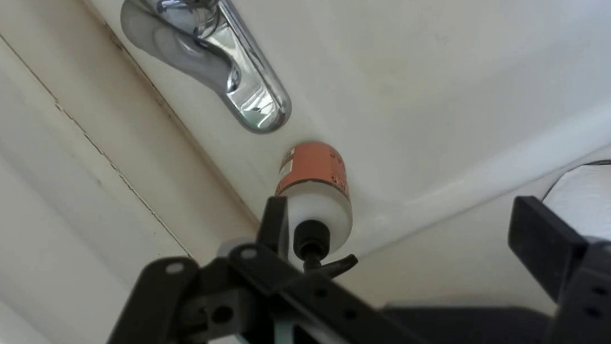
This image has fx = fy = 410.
Question: How far apart, point to point, are the orange-labelled bottle at 319,202 and pixel 173,97? Round it. Answer in a sentence.
Answer: That's roughly 8 inches.

Question: For this image, determine the depth of the orange-labelled bottle at 319,202. Round it. Answer in a sentence.
Answer: The orange-labelled bottle at 319,202 sits about 12 inches away.

Question: how far away is pixel 472,127 from the camera in this shot
Round it. Tell me briefly.
Answer: About 16 inches.

Question: Quick one: depth of pixel 173,97? Round it. Tell me briefly.
Answer: About 16 inches.

Question: Is pixel 240,269 nearer to the point the photo was taken from than pixel 393,154? Reply YES or NO.
Answer: YES

Question: Say which is nearer to the lens: pixel 473,196 or pixel 365,329. Answer in a sentence.
Answer: That would be pixel 365,329.

Question: camera to pixel 329,252 distance pls
Round it. Tell me briefly.
Answer: Estimated at 13 inches.

Question: how far away is pixel 473,196 from pixel 365,329
Round it. Tell me briefly.
Answer: Around 16 inches, point to point.

